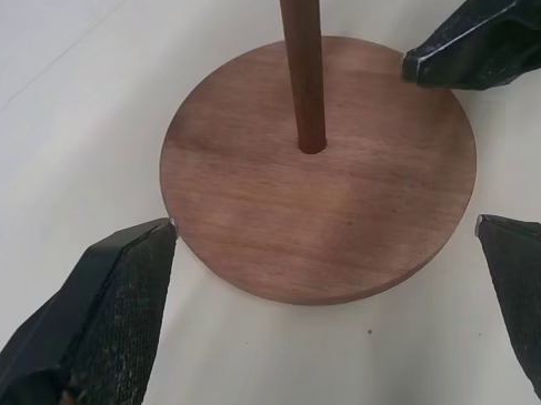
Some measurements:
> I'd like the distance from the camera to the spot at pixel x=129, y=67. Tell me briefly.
The depth of the spot at pixel x=129, y=67 is 26.1 cm.
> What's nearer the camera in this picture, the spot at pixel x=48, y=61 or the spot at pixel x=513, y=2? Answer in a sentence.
The spot at pixel x=48, y=61 and the spot at pixel x=513, y=2 differ in depth, and the closer of them is the spot at pixel x=513, y=2.
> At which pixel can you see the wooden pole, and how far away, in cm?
x=300, y=34, 13.5 cm
